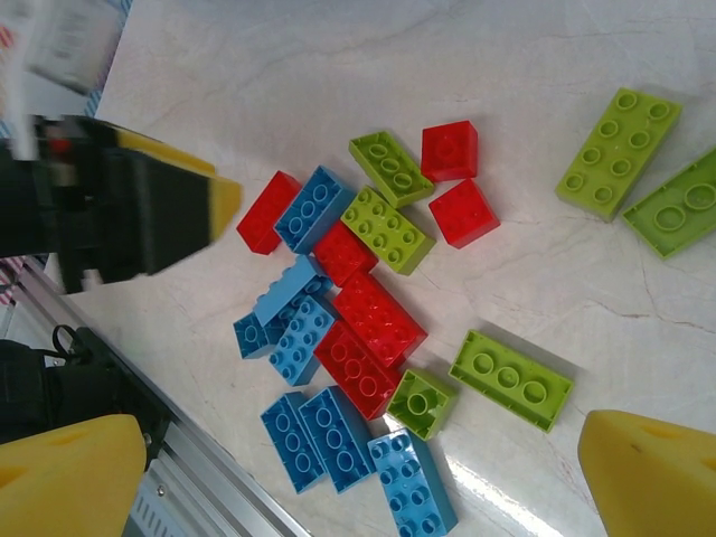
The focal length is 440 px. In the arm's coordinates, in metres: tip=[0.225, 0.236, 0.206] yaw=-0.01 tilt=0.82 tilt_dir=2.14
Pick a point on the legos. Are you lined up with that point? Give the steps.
Legos: pixel (369, 314)
Where the gripper would land if lowered straight down: (525, 385)
Error right in the picture ≈ -0.095 m
Error up in the picture ≈ 0.046 m
Picture right, in the arm's axes = (cos(yaw), sin(yaw)) = (cos(-0.01), sin(-0.01)) = (1.000, -0.010)
Picture up, in the arm's axes = (-sin(yaw), cos(yaw)) = (0.010, 1.000)
Move = error right * picture right + error up * picture up = -0.095 * (1.000, -0.010) + 0.046 * (0.010, 1.000) = (-0.095, 0.047) m
New position = tip + move = (0.225, 0.236) + (-0.095, 0.047) = (0.130, 0.283) m
Length of the move = sqrt((-0.095)^2 + 0.047^2) = 0.106 m
Lined up (within 0.02 m)? 0.106 >= 0.02, so no
